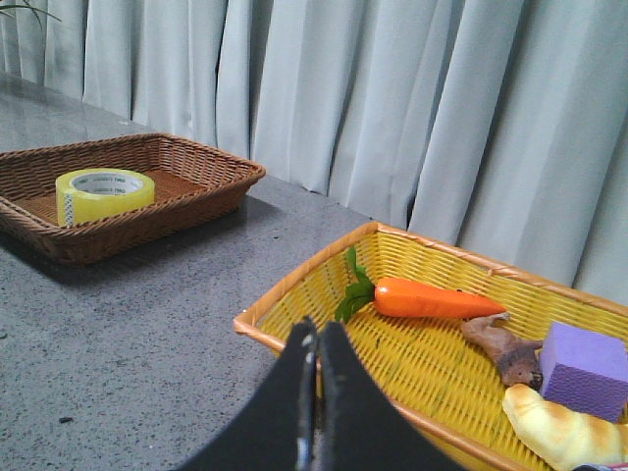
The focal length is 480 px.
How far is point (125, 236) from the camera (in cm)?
53.7
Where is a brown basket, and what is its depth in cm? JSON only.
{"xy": [183, 196], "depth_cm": 57.4}
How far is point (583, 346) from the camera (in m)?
0.414
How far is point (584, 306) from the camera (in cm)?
48.8
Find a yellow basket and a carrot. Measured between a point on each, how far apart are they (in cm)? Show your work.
Yellow basket: pixel (442, 382), depth ≈ 43.4 cm
Carrot: pixel (395, 296), depth ≈ 49.6 cm
Gap across the image ≈ 7.4 cm
Depth gap = 49.6 − 43.4 = 6.2 cm
Distance = √(gap across the image² + depth gap²) = √(7.4² + 6.2²) = 9.7 cm
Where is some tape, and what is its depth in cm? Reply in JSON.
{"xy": [81, 191], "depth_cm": 54.5}
